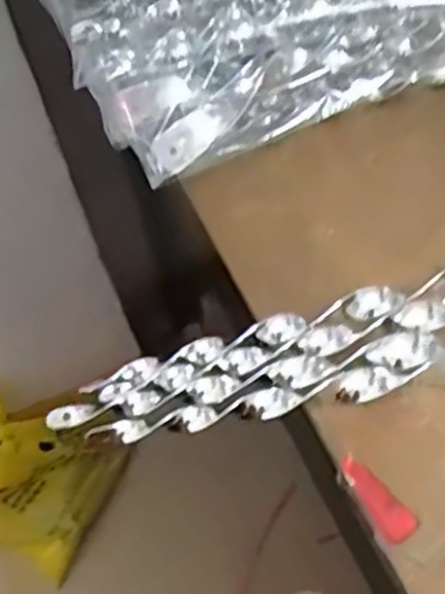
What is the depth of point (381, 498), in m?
0.352
